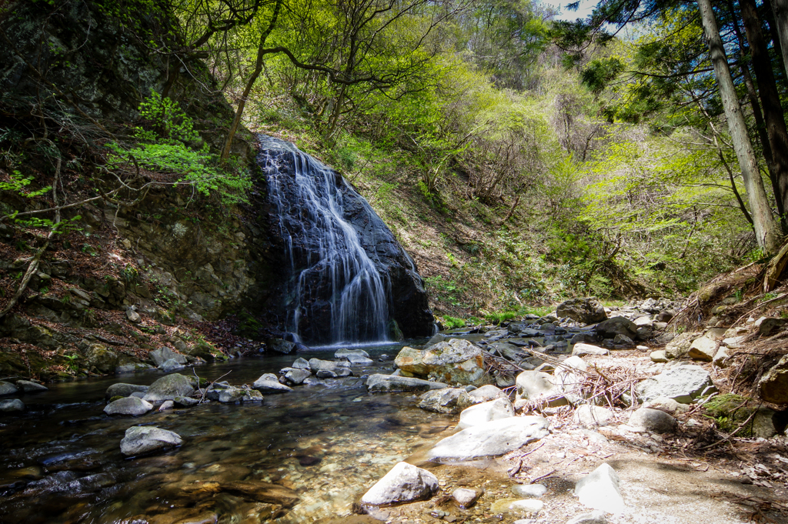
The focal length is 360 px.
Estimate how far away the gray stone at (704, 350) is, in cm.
359.2
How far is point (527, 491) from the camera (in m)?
1.965
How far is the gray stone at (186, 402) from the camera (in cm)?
399.8
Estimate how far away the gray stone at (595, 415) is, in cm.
274.6
